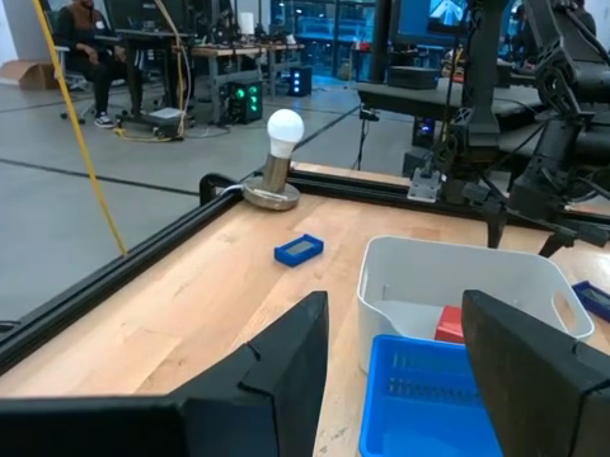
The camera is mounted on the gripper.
To set a sponge in the same half of the image as the part of the blue ribbed basket seen at (426, 419), should the robot put it in the left or right half?
=> right
In the camera's view, which direction should the gripper travel to get farther from the red block seen at (449, 328), right or left?
=> left
